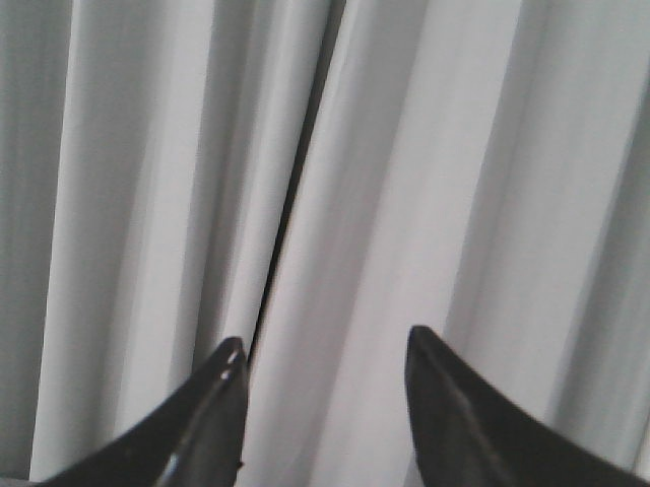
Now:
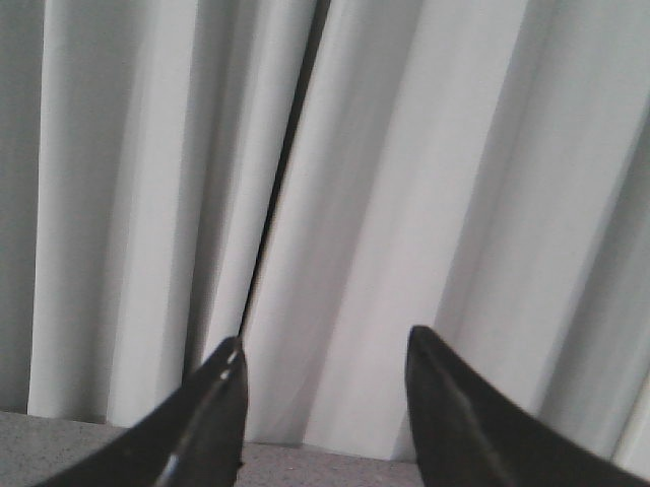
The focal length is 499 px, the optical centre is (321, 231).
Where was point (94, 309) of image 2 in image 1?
[99, 371]
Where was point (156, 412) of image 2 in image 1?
on the gripper
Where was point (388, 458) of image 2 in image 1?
out of view
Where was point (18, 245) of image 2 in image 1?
[29, 308]
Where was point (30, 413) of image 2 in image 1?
[33, 477]
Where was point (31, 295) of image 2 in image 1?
[39, 358]
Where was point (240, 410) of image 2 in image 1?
on the gripper
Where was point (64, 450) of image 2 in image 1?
out of view
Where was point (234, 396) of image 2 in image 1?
on the gripper
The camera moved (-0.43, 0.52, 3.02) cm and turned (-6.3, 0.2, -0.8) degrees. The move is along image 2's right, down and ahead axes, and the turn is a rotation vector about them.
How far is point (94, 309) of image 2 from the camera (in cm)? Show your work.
Match in image 1: (99, 371)
Lens distortion: small
Without the rotation = (99, 371) rotated by (6.3, -0.2, 0.8) degrees = (101, 311)
Parallax in x = 101 - 94 = 7 px, too small to triangulate
Estimated depth ≈ 63.2 cm
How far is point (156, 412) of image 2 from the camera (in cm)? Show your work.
Match in image 1: it moves with the camera, so can't triangulate
Estimated depth ≈ 8.0 cm
